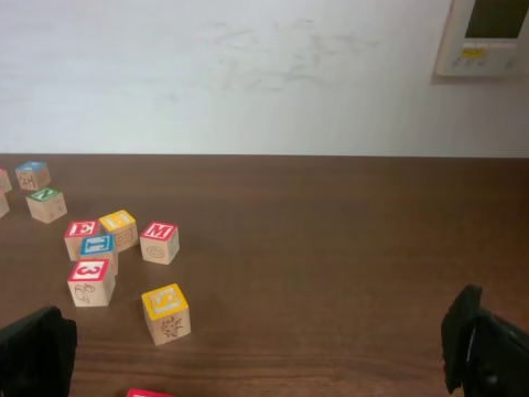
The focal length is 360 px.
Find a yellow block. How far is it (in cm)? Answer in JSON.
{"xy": [163, 301], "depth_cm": 28.9}
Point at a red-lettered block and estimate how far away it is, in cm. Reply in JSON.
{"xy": [93, 279], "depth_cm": 31.1}
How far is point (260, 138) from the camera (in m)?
0.622
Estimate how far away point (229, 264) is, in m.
0.377
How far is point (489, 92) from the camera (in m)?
0.585
